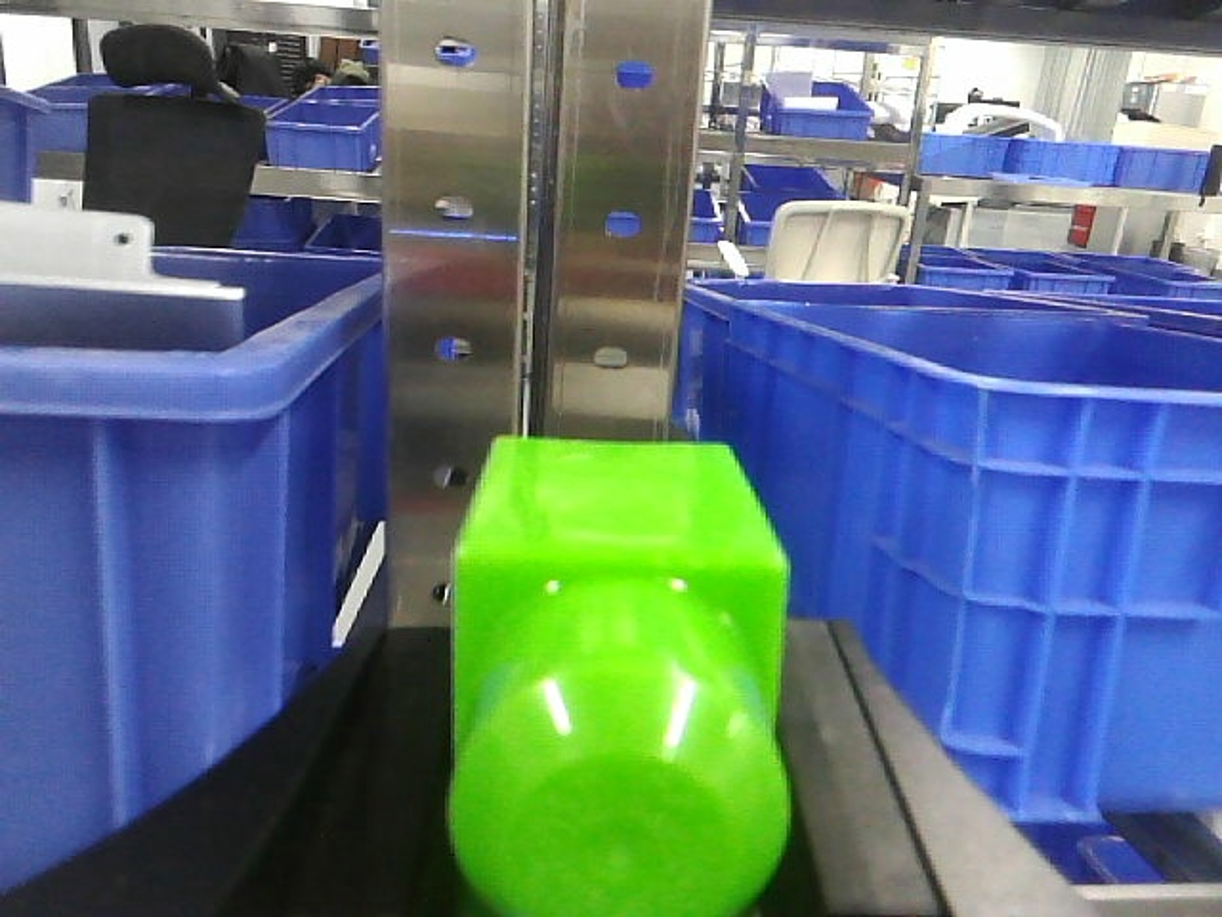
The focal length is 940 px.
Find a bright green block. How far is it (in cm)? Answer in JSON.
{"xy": [621, 791], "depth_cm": 7.6}
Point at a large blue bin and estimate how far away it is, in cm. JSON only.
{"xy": [990, 488], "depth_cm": 32.7}
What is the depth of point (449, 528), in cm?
35.3
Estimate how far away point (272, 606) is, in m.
0.296
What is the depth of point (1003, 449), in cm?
32.3
